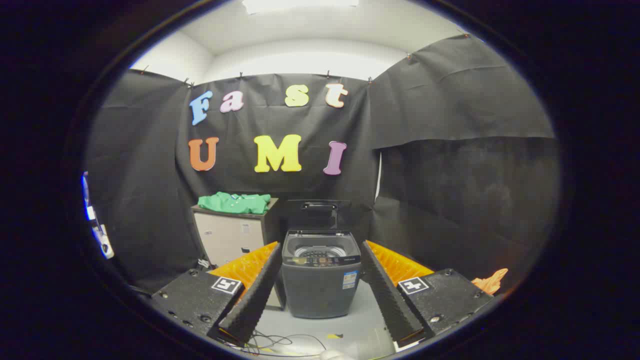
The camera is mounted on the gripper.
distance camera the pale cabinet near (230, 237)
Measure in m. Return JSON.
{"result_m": 0.593}
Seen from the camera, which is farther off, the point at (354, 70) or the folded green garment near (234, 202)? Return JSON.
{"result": "point at (354, 70)"}
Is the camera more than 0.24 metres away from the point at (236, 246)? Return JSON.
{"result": true}
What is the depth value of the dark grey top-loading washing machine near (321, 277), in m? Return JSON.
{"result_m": 0.572}
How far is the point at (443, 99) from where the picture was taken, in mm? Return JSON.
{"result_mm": 504}
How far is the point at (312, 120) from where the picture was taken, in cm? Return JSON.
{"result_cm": 113.5}
